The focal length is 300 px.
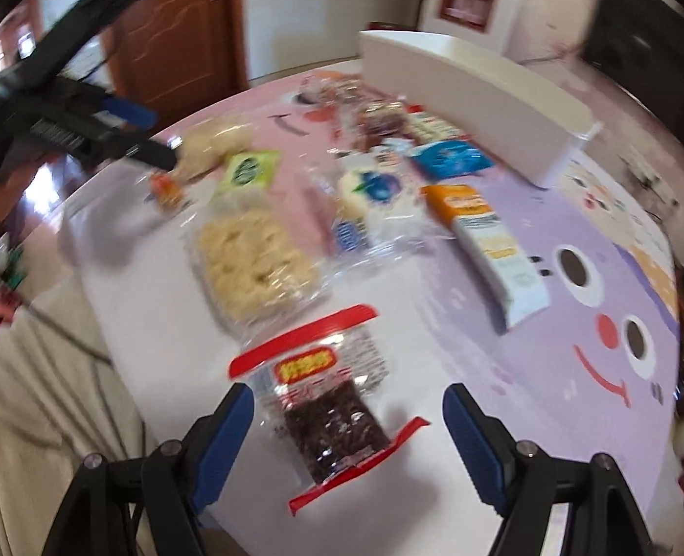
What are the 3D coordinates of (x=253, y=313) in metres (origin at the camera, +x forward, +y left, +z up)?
(0.145, 0.045, -0.018)

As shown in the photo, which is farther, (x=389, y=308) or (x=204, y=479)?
(x=389, y=308)

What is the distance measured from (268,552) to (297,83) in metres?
0.503

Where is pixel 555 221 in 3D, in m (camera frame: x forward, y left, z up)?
(0.241, -0.211, 0.062)

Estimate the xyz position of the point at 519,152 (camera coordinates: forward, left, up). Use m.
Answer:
(0.256, -0.185, 0.137)

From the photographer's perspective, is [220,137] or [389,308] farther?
[220,137]

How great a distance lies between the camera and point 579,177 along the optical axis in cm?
30.8

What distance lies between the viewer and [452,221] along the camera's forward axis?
0.657ft

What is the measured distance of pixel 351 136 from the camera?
27.7cm

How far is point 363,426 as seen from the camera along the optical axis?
0.122 meters

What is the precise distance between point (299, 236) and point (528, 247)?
18.5 cm

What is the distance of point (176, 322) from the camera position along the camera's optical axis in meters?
0.164

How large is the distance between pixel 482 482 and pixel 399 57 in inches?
15.76

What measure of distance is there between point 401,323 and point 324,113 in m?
0.265

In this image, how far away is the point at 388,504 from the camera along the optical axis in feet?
0.381

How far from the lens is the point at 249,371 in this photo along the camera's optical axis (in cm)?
14.5

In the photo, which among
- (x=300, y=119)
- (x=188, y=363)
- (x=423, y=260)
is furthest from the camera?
(x=300, y=119)

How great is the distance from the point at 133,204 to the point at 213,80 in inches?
84.97

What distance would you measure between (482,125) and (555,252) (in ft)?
0.518

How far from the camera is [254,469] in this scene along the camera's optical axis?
0.123m

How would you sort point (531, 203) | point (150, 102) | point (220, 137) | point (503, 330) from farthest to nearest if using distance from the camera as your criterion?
point (150, 102) > point (531, 203) > point (220, 137) > point (503, 330)

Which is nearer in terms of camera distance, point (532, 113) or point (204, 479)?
point (204, 479)

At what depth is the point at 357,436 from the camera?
0.119 meters
